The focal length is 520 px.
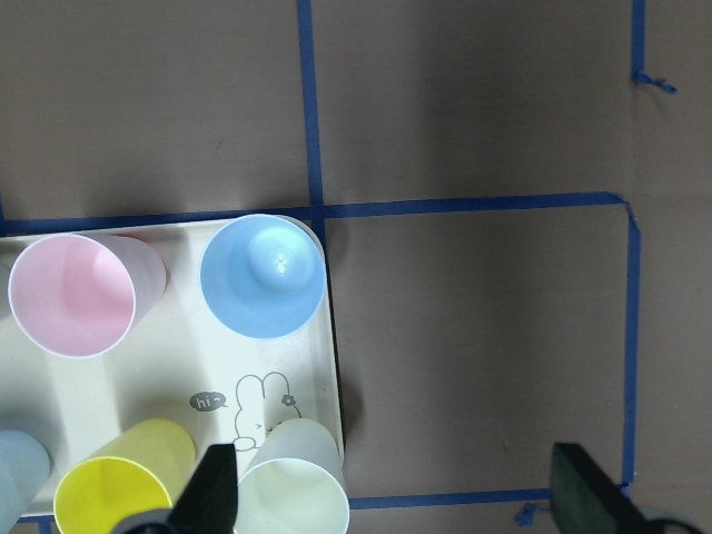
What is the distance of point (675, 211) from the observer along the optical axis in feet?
1.28

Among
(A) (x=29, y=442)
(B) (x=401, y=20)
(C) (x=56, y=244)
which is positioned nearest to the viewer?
(C) (x=56, y=244)

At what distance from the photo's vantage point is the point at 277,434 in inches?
14.84

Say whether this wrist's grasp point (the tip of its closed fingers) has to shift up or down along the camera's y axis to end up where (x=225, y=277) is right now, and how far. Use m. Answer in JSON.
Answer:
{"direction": "up", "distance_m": 0.052}

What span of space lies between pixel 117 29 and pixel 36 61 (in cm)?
6.4

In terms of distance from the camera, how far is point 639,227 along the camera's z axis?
39.3 cm

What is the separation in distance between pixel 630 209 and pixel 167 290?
0.36 m

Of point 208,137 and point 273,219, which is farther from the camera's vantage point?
point 208,137

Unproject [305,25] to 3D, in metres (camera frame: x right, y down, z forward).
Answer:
(-0.038, -0.174, 0.368)

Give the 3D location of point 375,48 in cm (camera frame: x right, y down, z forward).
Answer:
(1.2, -15.9, 37.1)

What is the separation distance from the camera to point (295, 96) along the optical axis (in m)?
0.38

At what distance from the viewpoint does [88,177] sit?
38.2 cm

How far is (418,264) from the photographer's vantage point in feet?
1.30

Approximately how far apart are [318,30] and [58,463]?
0.39m

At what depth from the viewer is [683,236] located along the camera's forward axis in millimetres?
394

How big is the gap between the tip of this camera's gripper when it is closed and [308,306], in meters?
0.19

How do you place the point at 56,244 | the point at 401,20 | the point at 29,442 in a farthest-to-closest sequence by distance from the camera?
the point at 29,442
the point at 401,20
the point at 56,244

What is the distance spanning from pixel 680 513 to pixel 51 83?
0.60 meters

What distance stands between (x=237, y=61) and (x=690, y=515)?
512mm

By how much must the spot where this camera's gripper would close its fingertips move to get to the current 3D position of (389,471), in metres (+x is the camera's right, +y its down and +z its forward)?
(0.013, 0.107, 0.259)

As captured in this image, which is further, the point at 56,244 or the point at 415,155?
the point at 415,155

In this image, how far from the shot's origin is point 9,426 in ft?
1.33

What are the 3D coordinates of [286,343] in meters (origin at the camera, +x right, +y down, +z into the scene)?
(-0.056, 0.058, 0.402)

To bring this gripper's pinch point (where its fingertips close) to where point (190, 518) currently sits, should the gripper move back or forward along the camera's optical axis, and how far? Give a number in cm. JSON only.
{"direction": "back", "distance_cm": 5.0}

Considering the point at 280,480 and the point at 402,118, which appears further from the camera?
the point at 280,480

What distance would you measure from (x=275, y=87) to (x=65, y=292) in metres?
0.20

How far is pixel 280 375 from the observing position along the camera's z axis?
40.6 centimetres
